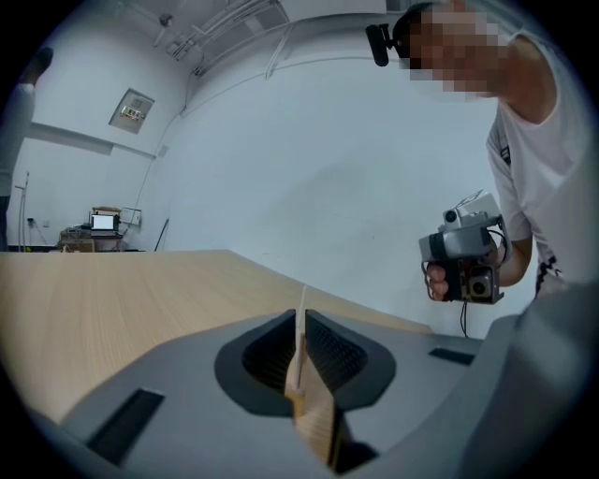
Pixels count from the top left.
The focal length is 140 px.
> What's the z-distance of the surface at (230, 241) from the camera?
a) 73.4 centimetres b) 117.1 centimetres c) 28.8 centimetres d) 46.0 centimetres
a
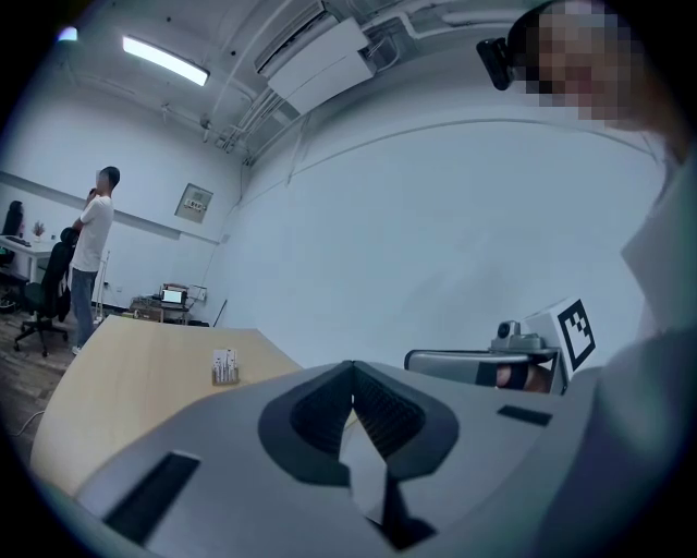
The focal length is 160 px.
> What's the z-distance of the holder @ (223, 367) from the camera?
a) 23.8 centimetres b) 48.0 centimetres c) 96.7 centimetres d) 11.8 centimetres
b
